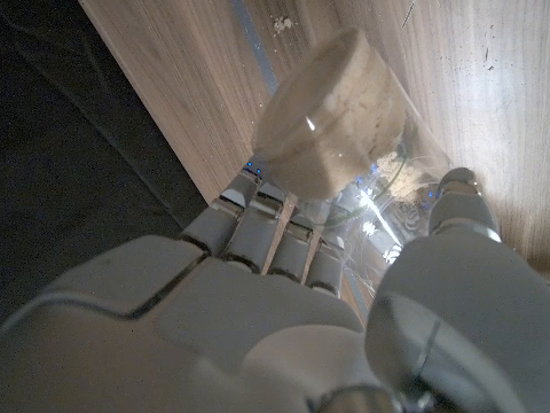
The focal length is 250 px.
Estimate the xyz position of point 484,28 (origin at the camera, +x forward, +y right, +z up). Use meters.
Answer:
(0.250, 0.227, 0.179)

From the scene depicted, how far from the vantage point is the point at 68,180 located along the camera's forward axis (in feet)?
1.393

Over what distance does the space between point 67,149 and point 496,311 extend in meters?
0.527

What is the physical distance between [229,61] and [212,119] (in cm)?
10.2

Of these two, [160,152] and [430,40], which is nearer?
[430,40]

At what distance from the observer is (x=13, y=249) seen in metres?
0.369

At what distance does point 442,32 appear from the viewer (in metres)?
0.269

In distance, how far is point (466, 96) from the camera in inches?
11.32

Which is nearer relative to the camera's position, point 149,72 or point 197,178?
point 149,72

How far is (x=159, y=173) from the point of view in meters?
0.535

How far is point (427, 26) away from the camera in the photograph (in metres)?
0.272

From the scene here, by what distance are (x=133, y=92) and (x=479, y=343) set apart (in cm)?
59.9

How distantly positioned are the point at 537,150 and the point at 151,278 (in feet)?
1.417

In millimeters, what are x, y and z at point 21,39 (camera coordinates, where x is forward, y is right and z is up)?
(416, -342, 211)

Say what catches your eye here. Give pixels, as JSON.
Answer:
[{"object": "sugar", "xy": [325, 109]}]

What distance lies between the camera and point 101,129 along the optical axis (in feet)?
1.544

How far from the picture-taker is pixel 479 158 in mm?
316

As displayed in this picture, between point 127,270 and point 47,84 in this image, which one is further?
point 47,84
